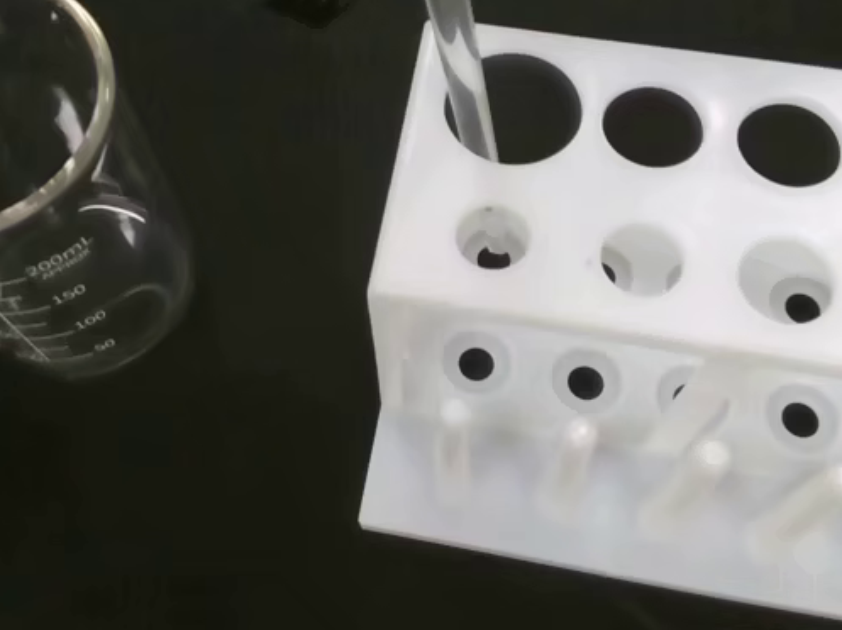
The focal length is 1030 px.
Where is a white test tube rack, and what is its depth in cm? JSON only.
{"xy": [661, 327], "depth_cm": 20.7}
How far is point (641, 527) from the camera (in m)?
0.272
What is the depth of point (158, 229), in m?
0.272
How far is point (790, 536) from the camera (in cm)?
24.8
